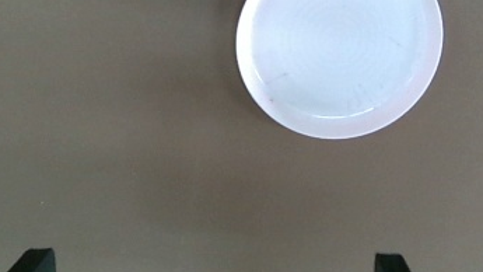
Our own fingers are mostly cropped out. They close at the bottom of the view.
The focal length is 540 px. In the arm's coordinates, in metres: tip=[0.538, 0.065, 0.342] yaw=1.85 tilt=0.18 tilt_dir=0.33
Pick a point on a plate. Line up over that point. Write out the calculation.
Plate: at (340, 24)
Spot straight below the gripper: (236, 28)
Error right in the image ≈ 0.095 m
Error up in the image ≈ 0.001 m
Image right, in the arm's axes = (cos(yaw), sin(yaw)) = (cos(1.85), sin(1.85)) = (-0.276, 0.961)
Image up, in the arm's axes = (-sin(yaw), cos(yaw)) = (-0.961, -0.276)
Move = error right × image right + error up × image up = 0.095 × (-0.276, 0.961) + 0.001 × (-0.961, -0.276) = (-0.027, 0.091) m
Goal = tip + move = (0.538, 0.065) + (-0.027, 0.091) = (0.511, 0.156) m
Distance to move = √((-0.027)² + 0.091²) = 0.095 m
Lined up before the move (within 0.02 m)? 0.095 ≥ 0.02, so no
